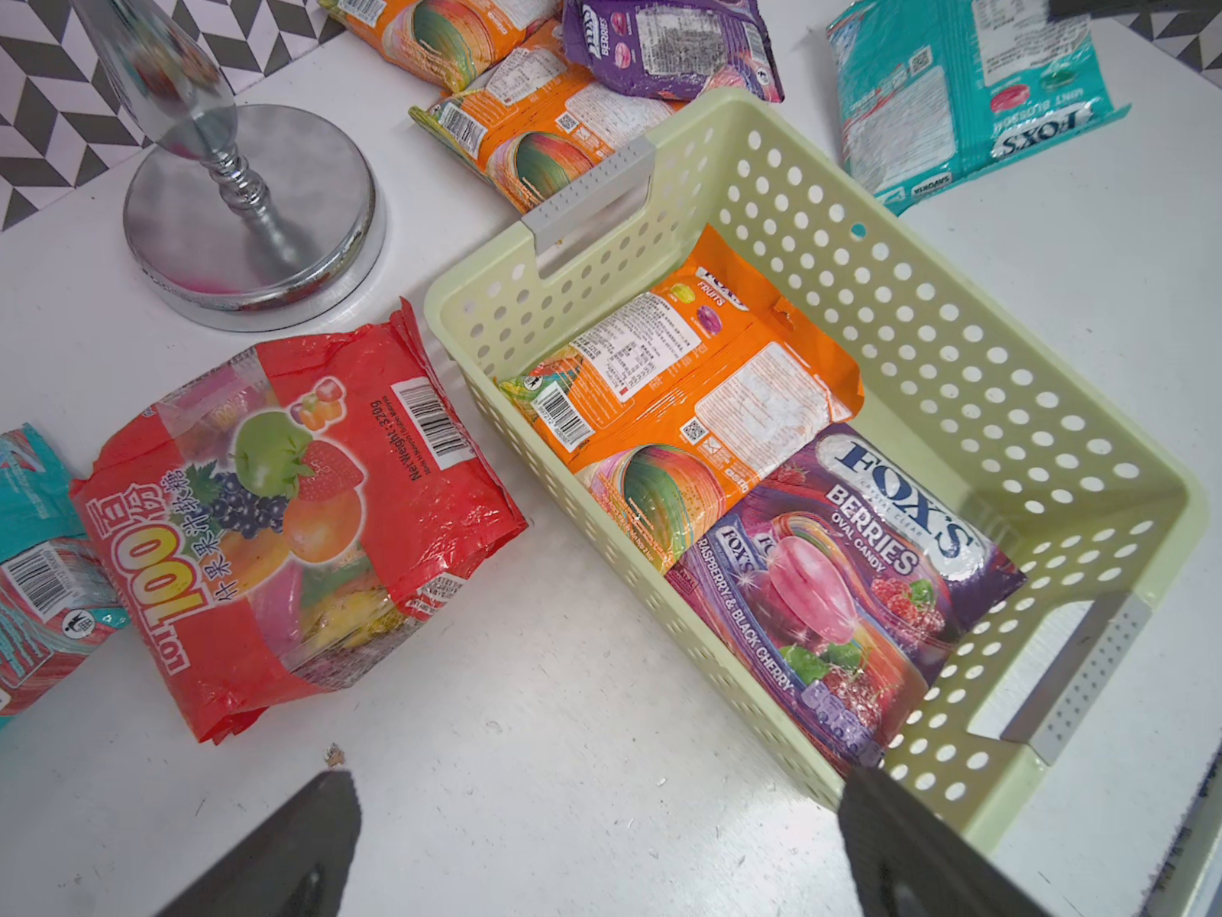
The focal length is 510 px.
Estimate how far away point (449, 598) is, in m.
0.272
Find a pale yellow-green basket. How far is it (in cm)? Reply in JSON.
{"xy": [1066, 380], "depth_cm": 22.7}
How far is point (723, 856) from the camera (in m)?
0.243
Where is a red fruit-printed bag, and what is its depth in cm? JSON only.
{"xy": [290, 525], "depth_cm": 22.6}
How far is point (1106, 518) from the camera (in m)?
0.246
